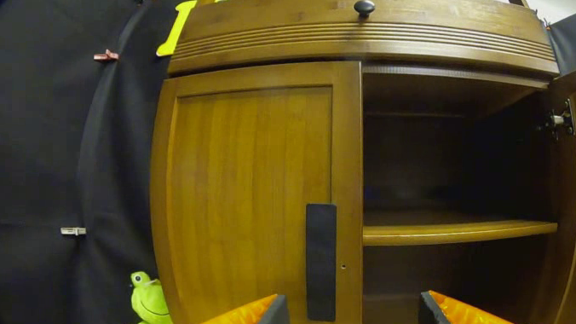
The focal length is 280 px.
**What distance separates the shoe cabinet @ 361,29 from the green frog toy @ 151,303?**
Roughly 658 millimetres in a straight line.

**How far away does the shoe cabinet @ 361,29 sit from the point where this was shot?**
Its depth is about 306 millimetres.

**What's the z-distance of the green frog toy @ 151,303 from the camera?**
441 millimetres from the camera.

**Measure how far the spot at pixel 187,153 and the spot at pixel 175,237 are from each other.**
Straight line: 129 millimetres.

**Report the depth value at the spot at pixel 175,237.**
The depth is 341 millimetres.

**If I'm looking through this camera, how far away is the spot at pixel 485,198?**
It's about 472 millimetres away.

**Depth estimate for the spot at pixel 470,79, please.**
Maybe 282 millimetres.

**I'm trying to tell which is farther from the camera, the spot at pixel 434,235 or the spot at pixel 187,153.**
It would be the spot at pixel 187,153.

